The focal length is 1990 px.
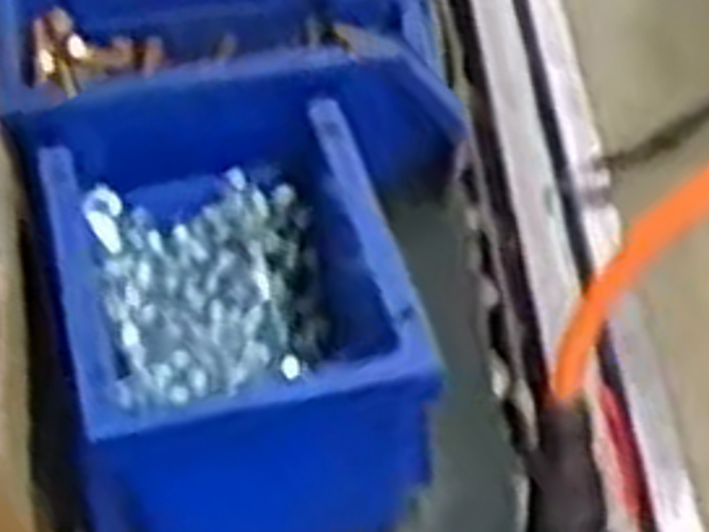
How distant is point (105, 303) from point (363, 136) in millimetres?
101

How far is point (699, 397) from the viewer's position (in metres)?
0.677

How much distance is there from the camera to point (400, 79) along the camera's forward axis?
67.6 cm

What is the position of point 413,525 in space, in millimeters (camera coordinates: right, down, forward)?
(18, 77, 594)

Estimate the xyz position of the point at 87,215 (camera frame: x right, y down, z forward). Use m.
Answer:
(-0.086, -0.016, 0.643)

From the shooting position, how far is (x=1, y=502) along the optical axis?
0.534m

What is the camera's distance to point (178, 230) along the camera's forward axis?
26.09 inches

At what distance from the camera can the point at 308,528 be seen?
58.0 cm

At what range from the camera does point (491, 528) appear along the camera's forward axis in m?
0.605

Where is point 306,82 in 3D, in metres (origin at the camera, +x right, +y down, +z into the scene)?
(-0.016, -0.060, 0.652)

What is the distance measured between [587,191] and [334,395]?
0.218 metres

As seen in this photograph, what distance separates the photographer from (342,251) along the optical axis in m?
0.662

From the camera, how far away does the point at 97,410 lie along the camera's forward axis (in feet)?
1.729

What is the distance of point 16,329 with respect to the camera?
2.060 ft

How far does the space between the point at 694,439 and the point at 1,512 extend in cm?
23.7
